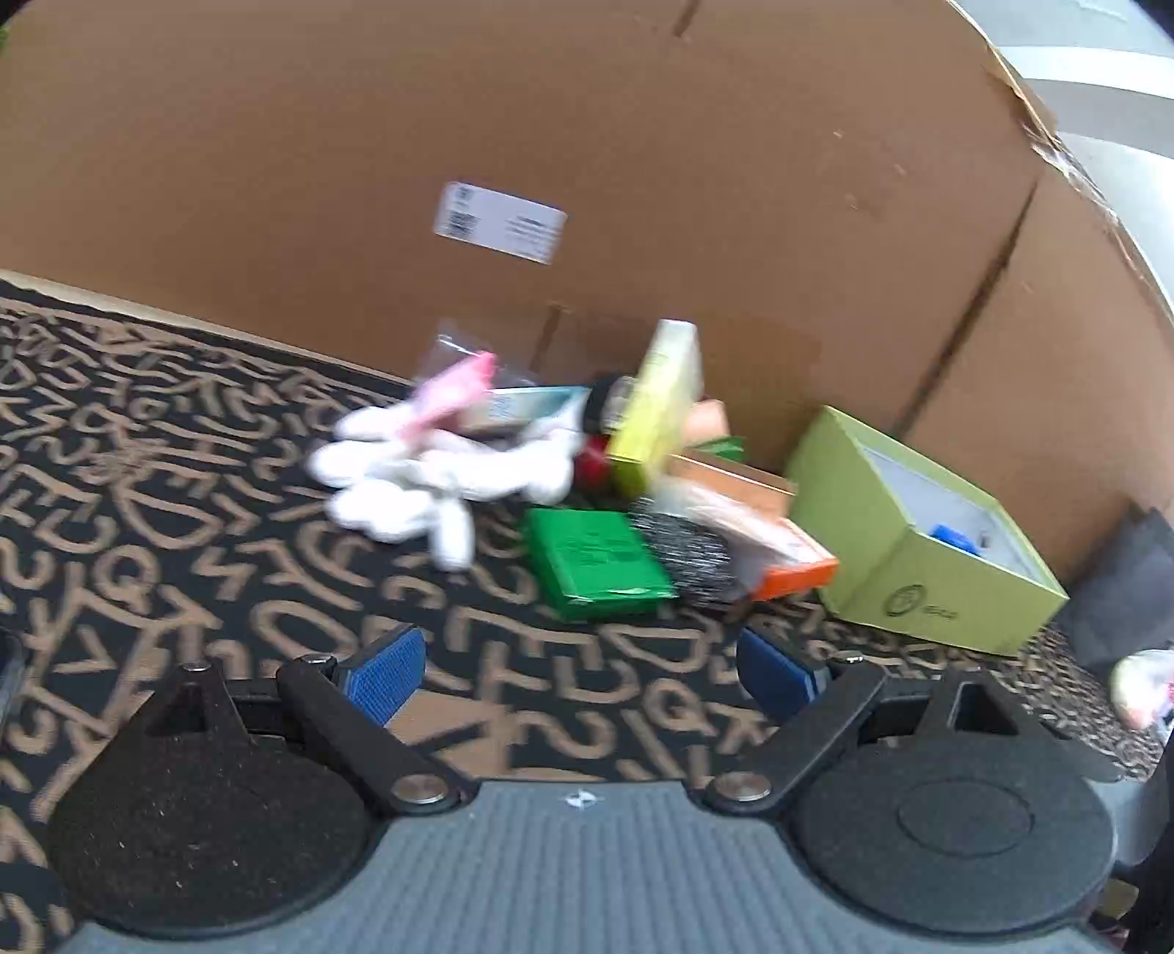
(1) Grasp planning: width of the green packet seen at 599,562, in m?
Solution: ~0.064 metres
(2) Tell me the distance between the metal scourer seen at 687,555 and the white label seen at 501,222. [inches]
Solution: ~9.6 inches
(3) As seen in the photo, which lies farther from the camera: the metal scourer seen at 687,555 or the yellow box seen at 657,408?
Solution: the yellow box
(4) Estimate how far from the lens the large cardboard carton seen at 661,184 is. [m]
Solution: ~0.317 metres
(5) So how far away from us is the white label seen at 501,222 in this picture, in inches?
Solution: ~12.9 inches
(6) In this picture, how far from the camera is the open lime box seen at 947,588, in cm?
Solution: ~32.0 centimetres
